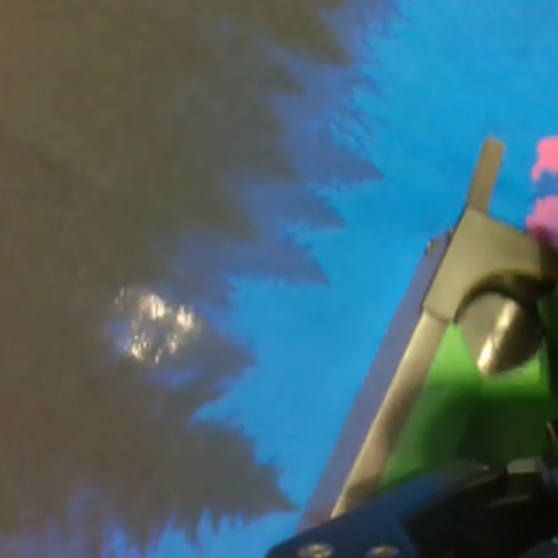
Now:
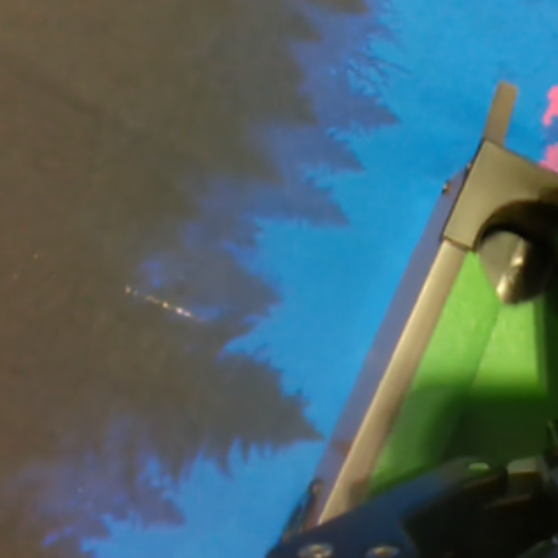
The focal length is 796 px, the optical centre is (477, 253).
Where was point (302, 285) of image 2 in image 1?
[279, 347]
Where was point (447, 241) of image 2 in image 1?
[428, 311]
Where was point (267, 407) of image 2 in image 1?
[239, 476]
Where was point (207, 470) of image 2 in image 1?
[176, 542]
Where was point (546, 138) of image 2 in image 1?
[535, 193]
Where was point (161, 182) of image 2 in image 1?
[133, 241]
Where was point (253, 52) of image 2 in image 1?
[231, 105]
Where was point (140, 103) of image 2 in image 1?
[112, 158]
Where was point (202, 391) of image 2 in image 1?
[171, 460]
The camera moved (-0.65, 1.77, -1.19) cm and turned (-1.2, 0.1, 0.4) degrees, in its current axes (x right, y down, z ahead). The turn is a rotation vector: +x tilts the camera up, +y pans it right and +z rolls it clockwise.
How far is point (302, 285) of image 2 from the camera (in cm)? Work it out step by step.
In image 1: (279, 347)
Lens distortion: small
Corrected for the turn = (279, 347) rotated by (1.2, -0.1, -0.4) degrees = (279, 332)
Shift in y = 332 - 285 = 47 px
Pixels from centre = 332 - 253 = 79 px
Depth = (focal length × move down - pixels from centre × move ahead) / shift = (796 × 1.77 - 79 × (-1.19)) / 47 = (1408.92 - (-94.01)) / 47 = 1502.93 / 47 = 32.0 cm
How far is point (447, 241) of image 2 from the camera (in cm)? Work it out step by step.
In image 1: (428, 311)
Lens distortion: small
Corrected for the turn = (428, 311) rotated by (1.2, -0.1, -0.4) degrees = (427, 295)
Shift in y = 295 - 241 = 54 px
Pixels from centre = 295 - 253 = 42 px
Depth = (focal length × move down - pixels from centre × move ahead) / shift = (796 × 1.77 - 42 × (-1.19)) / 54 = (1408.92 - (-49.98)) / 54 = 1458.9 / 54 = 27.0 cm
